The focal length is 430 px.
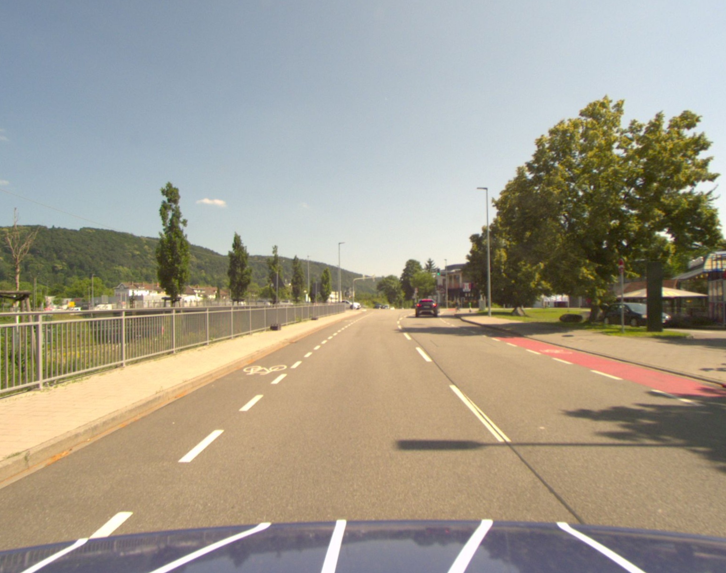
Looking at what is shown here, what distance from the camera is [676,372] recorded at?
381 inches

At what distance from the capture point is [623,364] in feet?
36.3

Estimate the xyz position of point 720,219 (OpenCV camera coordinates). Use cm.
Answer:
(1405, -258, 1799)

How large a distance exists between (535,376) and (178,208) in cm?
1347

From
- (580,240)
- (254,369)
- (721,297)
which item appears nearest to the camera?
(254,369)

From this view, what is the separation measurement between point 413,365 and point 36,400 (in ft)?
25.6

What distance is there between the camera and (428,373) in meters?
9.74

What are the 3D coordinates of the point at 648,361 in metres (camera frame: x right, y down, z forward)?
(7.20, 1.92, 11.29)

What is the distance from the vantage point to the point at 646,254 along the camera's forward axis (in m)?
21.4

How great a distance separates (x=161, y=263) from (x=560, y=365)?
44.1 ft

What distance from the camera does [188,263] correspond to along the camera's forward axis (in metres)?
16.0

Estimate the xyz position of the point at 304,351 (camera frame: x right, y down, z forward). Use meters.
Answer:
(-2.06, 2.23, 14.55)

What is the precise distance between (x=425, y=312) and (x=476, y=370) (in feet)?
91.0

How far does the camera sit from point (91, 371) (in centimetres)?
839

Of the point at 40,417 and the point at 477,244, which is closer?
the point at 40,417

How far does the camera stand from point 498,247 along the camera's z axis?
39040mm

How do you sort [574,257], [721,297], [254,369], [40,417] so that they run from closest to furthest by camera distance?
[40,417] → [254,369] → [574,257] → [721,297]

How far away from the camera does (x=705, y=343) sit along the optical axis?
1548cm

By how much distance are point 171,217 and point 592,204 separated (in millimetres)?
20375

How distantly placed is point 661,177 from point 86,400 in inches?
922

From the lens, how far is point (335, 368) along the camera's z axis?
10628 mm

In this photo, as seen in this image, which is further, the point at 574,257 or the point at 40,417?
the point at 574,257

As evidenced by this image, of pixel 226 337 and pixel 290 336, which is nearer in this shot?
pixel 226 337
